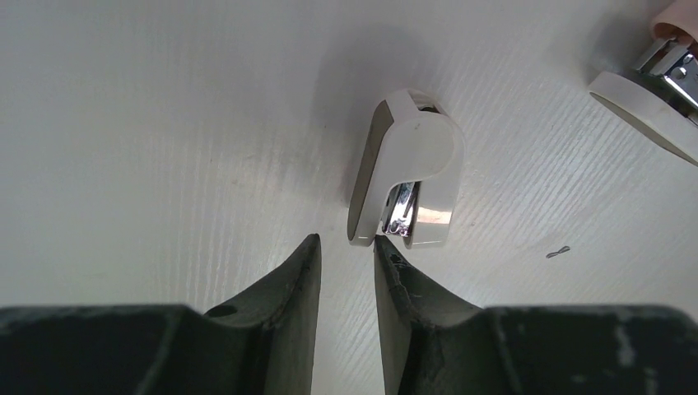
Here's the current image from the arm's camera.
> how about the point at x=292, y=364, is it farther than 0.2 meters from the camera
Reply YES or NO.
NO
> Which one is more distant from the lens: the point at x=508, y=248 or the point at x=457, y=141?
point at x=508, y=248
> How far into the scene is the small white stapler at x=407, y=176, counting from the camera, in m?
0.121
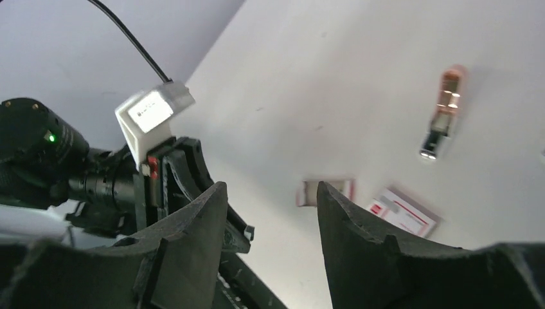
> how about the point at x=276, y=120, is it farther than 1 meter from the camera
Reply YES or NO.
NO
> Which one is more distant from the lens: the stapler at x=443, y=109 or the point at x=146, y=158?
stapler at x=443, y=109
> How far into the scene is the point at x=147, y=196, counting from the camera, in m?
0.243
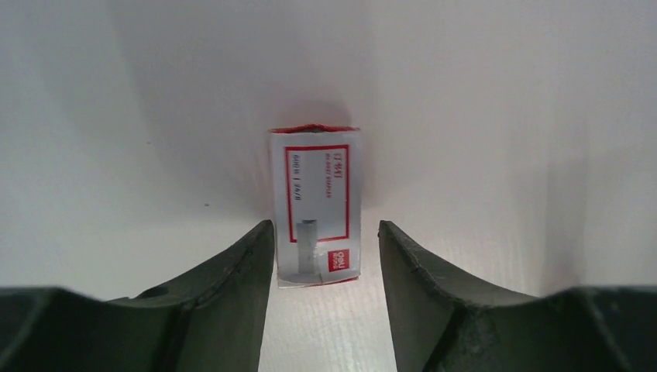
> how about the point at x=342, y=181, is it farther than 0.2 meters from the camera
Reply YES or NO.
NO
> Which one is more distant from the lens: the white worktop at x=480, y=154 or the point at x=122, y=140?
white worktop at x=480, y=154
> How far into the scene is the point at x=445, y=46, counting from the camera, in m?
0.143
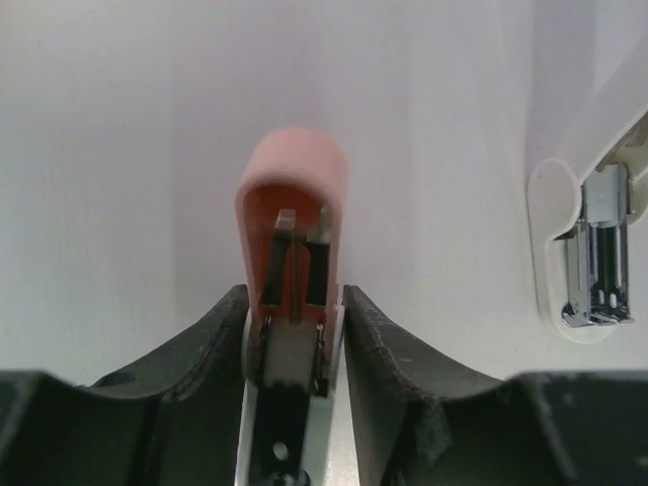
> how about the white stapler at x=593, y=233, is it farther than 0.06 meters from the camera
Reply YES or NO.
YES
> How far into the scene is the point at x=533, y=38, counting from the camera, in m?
0.163
